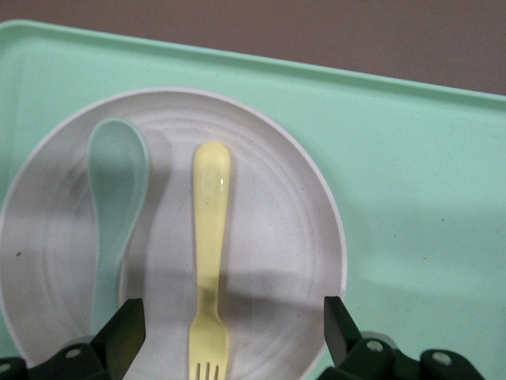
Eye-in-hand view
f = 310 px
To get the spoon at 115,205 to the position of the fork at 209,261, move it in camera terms 0.053 m right, 0.034 m down and 0.010 m forward.
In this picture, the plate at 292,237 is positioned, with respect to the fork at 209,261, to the right.
